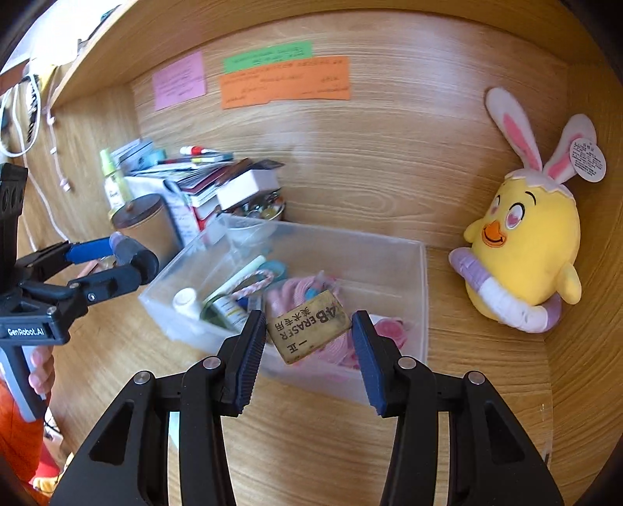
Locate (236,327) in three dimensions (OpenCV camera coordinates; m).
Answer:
(-0.063, 0.062, 0.205)

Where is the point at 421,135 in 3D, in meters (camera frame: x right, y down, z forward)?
(0.149, -0.159, 0.257)

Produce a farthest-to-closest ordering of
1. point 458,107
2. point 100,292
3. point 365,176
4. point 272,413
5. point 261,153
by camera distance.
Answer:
point 261,153
point 365,176
point 458,107
point 272,413
point 100,292

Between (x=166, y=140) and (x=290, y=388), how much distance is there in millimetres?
500

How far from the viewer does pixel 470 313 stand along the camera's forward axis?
0.242 metres

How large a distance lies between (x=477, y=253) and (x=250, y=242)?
290mm

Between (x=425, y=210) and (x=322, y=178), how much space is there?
0.161 m

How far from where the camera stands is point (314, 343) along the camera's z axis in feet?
0.374

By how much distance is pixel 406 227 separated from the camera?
34.6 cm

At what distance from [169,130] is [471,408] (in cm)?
55.7

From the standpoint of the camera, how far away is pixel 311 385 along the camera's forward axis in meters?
0.187

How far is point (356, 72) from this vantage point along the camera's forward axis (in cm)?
23.3

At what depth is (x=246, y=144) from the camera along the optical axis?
13.97 inches

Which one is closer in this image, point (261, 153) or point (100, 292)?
point (100, 292)

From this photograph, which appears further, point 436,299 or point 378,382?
point 436,299

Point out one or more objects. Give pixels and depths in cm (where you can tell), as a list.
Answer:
- worn tan eraser (310, 331): 11.7 cm
- yellow plush chick (526, 253)

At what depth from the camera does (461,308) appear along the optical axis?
0.251 metres

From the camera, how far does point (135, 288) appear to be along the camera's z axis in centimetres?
12.8
